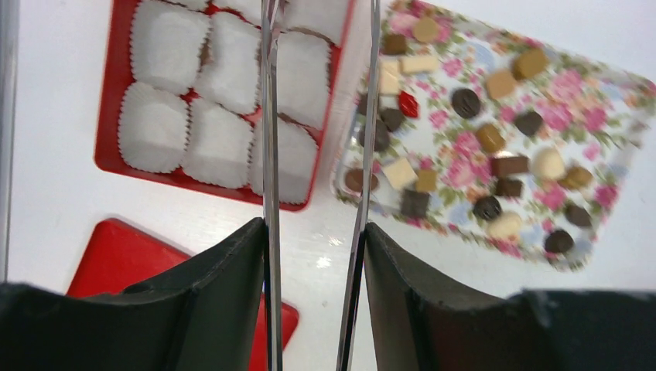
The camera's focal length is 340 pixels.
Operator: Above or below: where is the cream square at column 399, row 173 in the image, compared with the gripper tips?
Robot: Above
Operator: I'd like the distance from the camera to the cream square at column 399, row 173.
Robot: 13 inches
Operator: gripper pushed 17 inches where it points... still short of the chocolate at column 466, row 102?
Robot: No
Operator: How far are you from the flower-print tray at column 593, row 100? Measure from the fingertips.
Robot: 14 inches
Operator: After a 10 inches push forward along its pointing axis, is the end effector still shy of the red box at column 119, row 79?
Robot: No
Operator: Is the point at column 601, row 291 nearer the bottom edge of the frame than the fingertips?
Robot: Yes
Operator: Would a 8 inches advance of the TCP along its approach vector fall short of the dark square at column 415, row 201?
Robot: No
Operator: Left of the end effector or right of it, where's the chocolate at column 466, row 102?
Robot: Right
